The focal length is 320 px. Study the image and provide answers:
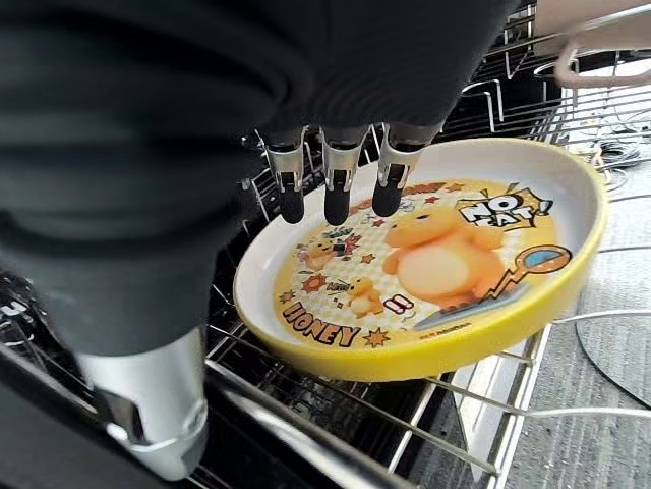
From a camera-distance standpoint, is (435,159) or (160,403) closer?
(160,403)

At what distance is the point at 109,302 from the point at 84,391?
0.546ft

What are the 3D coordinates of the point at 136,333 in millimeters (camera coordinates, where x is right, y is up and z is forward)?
(-35, -14, 65)

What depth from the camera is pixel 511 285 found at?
14.2cm

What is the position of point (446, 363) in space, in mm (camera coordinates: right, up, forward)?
(52, -39, 122)

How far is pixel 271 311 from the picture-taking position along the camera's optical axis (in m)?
0.201

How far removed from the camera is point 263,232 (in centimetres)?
25.1

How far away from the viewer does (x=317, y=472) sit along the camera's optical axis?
9.1 centimetres

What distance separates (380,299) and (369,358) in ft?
0.175

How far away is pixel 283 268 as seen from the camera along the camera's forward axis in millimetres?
233

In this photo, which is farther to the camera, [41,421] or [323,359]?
[323,359]

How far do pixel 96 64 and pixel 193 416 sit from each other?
0.079 meters

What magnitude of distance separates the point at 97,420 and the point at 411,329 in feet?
0.390

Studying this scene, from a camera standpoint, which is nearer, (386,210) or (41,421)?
(41,421)

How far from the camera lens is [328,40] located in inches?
2.23

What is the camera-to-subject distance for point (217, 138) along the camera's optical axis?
54 mm

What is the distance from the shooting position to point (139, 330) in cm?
6.5

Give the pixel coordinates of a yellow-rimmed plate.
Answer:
(436,274)
